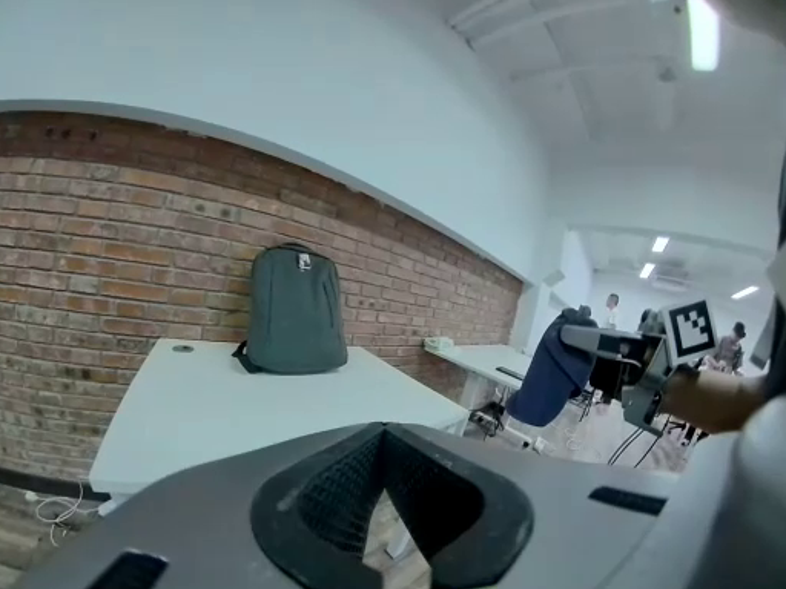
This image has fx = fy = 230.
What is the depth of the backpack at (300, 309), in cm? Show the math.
Real size: about 26.5 cm
Opposite edges: (249, 309), (340, 309)
Size in the image = 340 - 249 = 91 px
Distance from the camera = focal length * real size / size in the image = 230 * 26.5 / 91 = 67.0 cm
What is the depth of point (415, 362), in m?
1.34
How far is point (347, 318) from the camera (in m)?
1.01
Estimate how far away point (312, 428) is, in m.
0.41
